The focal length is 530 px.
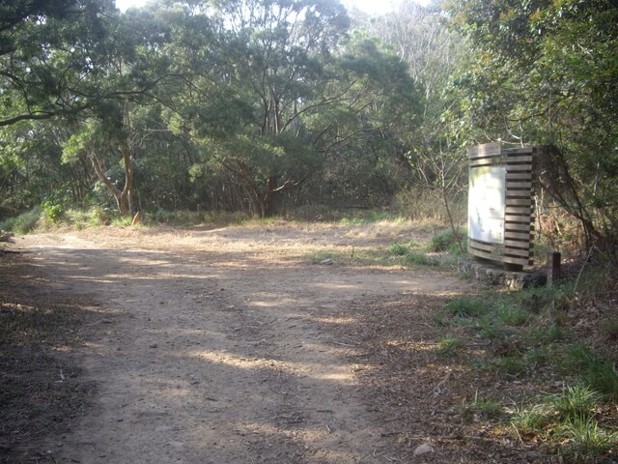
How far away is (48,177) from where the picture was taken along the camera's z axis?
30.8m

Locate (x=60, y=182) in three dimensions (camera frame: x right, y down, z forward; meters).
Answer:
(-14.24, -2.85, 30.50)

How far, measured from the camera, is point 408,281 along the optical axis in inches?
367

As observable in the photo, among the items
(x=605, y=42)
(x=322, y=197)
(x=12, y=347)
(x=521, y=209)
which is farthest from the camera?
(x=322, y=197)

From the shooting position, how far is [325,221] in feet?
73.6

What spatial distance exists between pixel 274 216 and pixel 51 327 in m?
17.5

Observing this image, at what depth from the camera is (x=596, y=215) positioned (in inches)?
299

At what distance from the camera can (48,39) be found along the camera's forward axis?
10789mm

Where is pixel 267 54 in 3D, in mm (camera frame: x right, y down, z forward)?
(-1576, -6804, 20453)

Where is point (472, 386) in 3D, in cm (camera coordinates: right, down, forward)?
(140, 132, 455)

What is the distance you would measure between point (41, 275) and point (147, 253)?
4.03 m

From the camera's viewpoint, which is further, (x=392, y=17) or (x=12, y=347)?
(x=392, y=17)

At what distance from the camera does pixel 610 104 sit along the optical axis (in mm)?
6797

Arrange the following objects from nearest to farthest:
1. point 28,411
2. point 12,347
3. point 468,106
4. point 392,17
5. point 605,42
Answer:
1. point 28,411
2. point 12,347
3. point 605,42
4. point 468,106
5. point 392,17

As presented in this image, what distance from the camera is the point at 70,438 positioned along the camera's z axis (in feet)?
12.3

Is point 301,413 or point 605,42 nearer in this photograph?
point 301,413

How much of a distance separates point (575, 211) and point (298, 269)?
5498mm

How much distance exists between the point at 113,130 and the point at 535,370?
10911 mm

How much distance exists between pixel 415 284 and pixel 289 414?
5.22m

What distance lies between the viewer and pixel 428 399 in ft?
14.4

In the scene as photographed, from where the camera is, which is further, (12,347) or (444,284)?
(444,284)

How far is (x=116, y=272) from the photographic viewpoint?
11.1 meters

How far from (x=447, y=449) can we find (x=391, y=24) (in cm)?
3242
